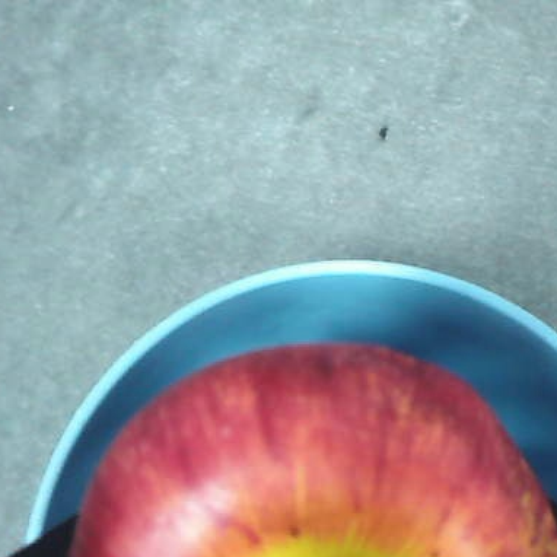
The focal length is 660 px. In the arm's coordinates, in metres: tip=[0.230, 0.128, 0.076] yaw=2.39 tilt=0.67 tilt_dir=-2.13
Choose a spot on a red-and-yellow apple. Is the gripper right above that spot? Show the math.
Red-and-yellow apple: pixel (324, 512)
Going straight down, the gripper lands at: (326, 505)
Error right in the picture ~ 0.006 m
Error up in the picture ~ -0.003 m
Picture right, in the arm's axes = (cos(yaw), sin(yaw)) = (cos(2.39), sin(2.39)) = (-0.731, 0.683)
Picture up, in the arm's axes = (-sin(yaw), cos(yaw)) = (-0.683, -0.731)
Move = error right * picture right + error up * picture up = 0.006 * (-0.731, 0.683) + (-0.003) * (-0.683, -0.731) = (-0.002, 0.006) m
New position = tip + move = (0.230, 0.128) + (-0.002, 0.006) = (0.228, 0.134) m
Distance to move = sqrt((-0.002)**2 + 0.006**2) = 0.006 m
Lined up (within 0.02 m)? 0.006 < 0.02, so yes
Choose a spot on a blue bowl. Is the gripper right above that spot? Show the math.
Blue bowl: pixel (425, 312)
Going straight down, the gripper lands at: (326, 505)
Error right in the picture ~ 0.019 m
Error up in the picture ~ 0.041 m
Picture right, in the arm's axes = (cos(yaw), sin(yaw)) = (cos(2.39), sin(2.39)) = (-0.731, 0.683)
Picture up, in the arm's axes = (-sin(yaw), cos(yaw)) = (-0.683, -0.731)
Move = error right * picture right + error up * picture up = 0.019 * (-0.731, 0.683) + 0.041 * (-0.683, -0.731) = (-0.042, -0.017) m
New position = tip + move = (0.230, 0.128) + (-0.042, -0.017) = (0.188, 0.111) m
Distance to move = sqrt((-0.042)**2 + (-0.017)**2) = 0.045 m
Lined up (within 0.02 m)? 0.045 >= 0.02, so no
